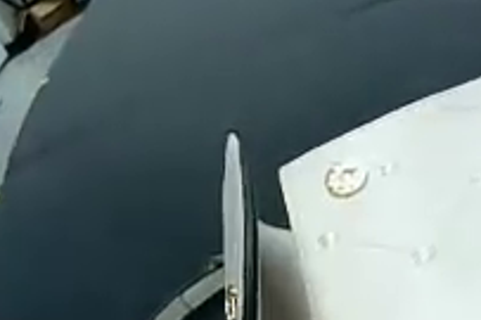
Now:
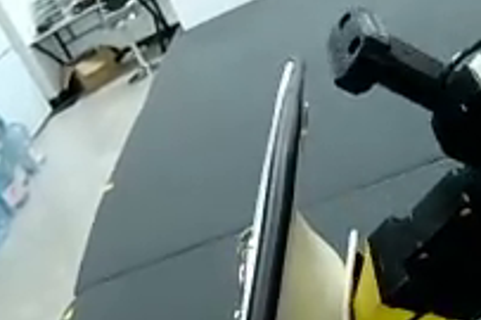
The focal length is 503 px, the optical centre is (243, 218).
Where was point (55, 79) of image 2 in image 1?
[10, 23]
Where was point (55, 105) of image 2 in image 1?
[11, 49]
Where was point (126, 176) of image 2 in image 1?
[64, 69]
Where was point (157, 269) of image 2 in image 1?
[85, 137]
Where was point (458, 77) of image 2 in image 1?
moved
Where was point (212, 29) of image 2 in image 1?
out of view
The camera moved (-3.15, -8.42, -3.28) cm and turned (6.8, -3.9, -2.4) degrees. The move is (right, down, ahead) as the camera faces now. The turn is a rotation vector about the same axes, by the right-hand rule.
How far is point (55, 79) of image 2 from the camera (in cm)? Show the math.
Match in image 1: (10, 23)
Lens distortion: too large to triangulate
Estimated depth ≈ 527.3 cm
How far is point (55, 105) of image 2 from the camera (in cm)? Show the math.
Match in image 1: (11, 49)
Lens distortion: too large to triangulate
Estimated depth ≈ 522.8 cm
